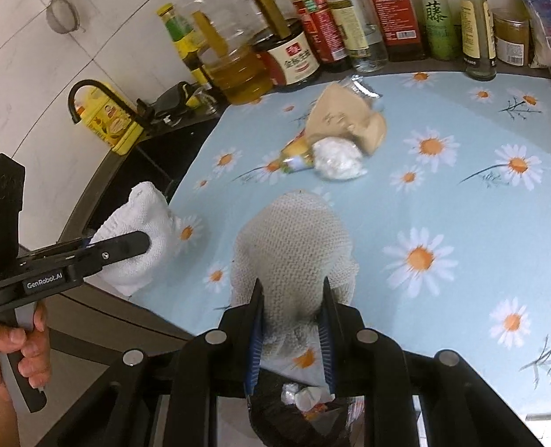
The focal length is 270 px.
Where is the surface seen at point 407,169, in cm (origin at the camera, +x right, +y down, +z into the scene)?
(14.1, -5.8, 26.3)

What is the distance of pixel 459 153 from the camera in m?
0.239

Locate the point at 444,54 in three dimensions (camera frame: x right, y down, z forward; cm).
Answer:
(26.7, -27.2, 30.8)

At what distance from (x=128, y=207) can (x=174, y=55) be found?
1.923ft

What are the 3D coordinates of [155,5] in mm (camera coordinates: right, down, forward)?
(-287, -500, 428)

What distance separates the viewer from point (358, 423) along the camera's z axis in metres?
0.422

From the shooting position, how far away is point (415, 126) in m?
0.285

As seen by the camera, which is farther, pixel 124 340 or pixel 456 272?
pixel 124 340

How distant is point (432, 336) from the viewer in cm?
17.6

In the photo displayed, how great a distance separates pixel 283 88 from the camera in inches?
17.79

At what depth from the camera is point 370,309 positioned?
0.702ft

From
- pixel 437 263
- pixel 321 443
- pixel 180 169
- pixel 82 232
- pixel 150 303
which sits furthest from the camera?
pixel 180 169

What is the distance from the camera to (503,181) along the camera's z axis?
19.8 centimetres

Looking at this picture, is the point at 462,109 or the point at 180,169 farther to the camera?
the point at 180,169

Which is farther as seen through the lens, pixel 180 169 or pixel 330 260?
pixel 180 169

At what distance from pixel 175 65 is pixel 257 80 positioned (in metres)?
0.303

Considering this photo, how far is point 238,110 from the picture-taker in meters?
0.509

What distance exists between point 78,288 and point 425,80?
3.401 ft

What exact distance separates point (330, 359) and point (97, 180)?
34.35 inches

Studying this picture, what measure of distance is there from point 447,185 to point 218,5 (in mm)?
440

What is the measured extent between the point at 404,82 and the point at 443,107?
0.087m

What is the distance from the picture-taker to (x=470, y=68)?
0.862ft

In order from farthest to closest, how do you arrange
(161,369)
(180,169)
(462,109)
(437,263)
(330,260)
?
(180,169), (462,109), (437,263), (330,260), (161,369)
